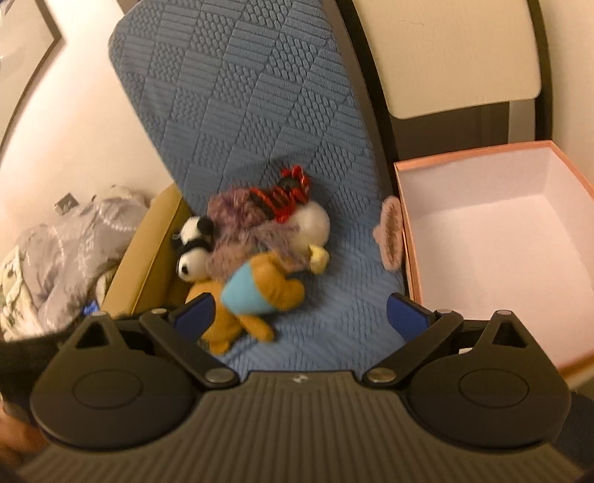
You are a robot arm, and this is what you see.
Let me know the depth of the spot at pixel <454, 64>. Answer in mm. 297 millimetres
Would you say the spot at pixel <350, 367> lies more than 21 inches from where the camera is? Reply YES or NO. NO
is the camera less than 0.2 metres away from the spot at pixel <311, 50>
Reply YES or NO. NO
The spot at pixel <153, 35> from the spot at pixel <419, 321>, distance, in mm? 485 millimetres
